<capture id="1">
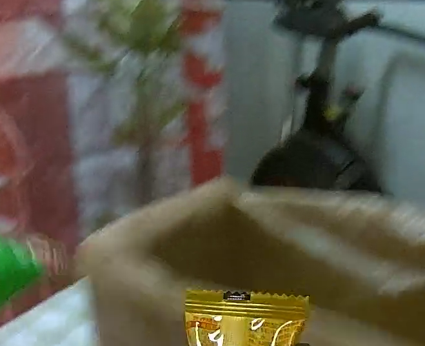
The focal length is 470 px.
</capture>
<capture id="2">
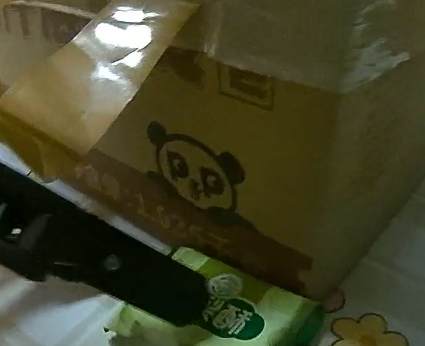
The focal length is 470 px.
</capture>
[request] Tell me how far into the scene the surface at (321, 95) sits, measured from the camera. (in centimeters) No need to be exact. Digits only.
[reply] 13
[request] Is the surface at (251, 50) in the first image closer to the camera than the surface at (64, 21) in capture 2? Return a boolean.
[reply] false
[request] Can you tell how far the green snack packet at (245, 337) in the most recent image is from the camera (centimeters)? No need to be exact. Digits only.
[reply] 15
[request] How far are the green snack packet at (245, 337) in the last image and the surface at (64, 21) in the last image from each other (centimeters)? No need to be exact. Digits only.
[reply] 15
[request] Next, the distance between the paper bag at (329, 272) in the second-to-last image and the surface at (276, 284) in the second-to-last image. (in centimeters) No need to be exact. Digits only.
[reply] 6
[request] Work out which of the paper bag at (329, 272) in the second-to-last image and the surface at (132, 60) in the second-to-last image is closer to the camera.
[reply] paper bag at (329, 272) in the second-to-last image
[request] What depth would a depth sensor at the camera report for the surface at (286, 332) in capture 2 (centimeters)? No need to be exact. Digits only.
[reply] 15
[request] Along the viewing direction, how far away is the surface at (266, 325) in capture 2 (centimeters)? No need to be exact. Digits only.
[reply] 16
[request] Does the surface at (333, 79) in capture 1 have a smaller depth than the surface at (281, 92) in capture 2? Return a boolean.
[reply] false
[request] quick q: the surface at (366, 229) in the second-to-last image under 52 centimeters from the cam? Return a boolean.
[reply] true
